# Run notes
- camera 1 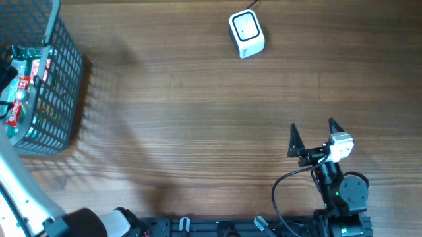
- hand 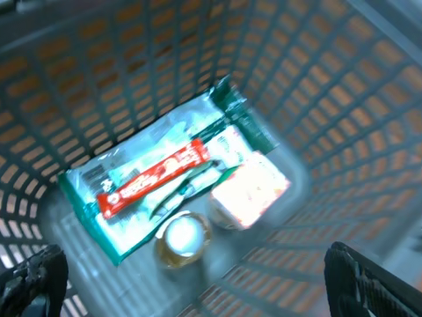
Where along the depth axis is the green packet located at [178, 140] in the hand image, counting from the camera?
392mm.
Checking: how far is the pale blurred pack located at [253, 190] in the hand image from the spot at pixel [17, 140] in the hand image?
242mm.
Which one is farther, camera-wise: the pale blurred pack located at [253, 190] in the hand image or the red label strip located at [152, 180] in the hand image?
The red label strip.
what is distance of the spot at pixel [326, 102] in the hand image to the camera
355mm.
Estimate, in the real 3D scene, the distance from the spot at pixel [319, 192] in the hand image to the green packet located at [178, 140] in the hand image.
207mm.
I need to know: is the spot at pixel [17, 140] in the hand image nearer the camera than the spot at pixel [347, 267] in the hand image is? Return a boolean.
False
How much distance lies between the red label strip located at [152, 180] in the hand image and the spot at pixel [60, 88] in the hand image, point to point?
156mm.
